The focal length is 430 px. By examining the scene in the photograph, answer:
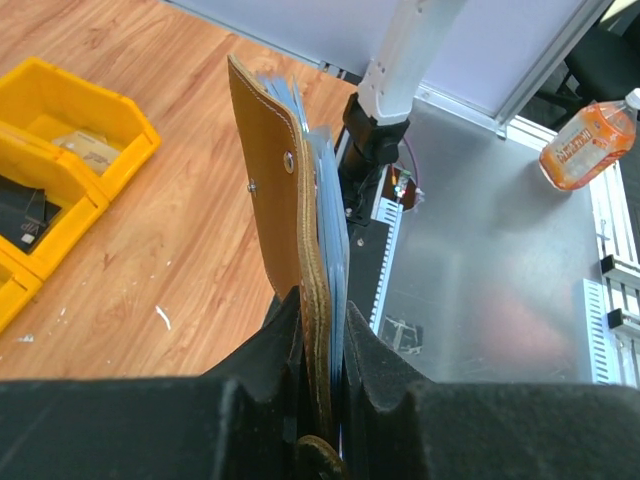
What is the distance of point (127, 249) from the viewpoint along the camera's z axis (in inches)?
21.18

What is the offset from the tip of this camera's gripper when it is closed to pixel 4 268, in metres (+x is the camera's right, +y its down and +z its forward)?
(-0.321, 0.009, 0.288)

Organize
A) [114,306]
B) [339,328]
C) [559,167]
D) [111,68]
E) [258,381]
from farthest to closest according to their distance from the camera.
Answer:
[559,167] > [111,68] > [114,306] > [339,328] > [258,381]

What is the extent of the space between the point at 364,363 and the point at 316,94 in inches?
29.65

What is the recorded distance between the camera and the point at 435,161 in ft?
2.545

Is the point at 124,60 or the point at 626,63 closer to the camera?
the point at 124,60

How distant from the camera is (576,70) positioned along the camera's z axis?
6.778 ft

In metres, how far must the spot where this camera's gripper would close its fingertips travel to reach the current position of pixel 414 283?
0.497

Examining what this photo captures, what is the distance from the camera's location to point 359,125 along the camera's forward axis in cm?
57.8

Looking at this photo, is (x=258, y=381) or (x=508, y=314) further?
(x=508, y=314)

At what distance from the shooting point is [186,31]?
0.777m

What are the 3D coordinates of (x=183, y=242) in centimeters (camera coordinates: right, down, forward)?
(-17.7, 0.3, 56.3)

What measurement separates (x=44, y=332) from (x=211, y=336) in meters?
0.175

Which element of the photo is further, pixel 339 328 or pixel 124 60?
pixel 124 60

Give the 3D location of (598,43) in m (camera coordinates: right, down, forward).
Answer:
(1.412, -0.996, 2.143)

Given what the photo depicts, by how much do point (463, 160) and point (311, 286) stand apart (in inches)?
30.26

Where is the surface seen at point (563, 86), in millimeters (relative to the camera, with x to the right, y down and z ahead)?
(1385, -873, 2414)

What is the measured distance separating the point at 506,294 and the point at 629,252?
12.67 inches

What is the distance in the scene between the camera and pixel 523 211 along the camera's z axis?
769 millimetres

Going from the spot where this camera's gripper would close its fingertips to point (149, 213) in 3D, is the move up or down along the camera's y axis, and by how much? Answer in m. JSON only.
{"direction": "up", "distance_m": 0.055}

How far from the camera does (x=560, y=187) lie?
818 millimetres

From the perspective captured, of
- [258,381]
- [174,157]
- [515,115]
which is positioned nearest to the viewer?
[258,381]

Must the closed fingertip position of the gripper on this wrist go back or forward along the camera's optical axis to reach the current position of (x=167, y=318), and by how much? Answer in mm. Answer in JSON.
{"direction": "forward", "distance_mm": 359}

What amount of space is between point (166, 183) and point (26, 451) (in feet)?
1.998

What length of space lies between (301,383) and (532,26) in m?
0.855

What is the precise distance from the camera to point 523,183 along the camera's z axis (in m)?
0.809

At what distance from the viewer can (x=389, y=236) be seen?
2.154 ft
